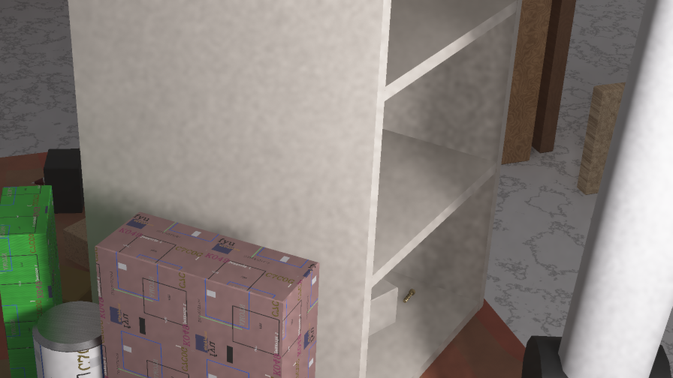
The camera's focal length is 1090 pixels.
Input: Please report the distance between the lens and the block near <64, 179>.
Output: Looks like 123.3 centimeters.
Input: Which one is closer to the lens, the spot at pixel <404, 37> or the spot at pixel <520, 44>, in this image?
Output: That would be the spot at pixel <404, 37>.
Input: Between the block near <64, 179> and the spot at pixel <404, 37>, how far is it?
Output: The distance is about 53.0 centimeters.
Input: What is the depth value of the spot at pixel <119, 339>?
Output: Its depth is about 82.7 centimeters.
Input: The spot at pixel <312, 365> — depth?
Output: I'd estimate 82.8 centimeters.
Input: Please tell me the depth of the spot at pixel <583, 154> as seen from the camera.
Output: I'd say 283.9 centimeters.
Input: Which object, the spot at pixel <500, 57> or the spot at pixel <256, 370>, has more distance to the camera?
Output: The spot at pixel <500, 57>, it's more distant.
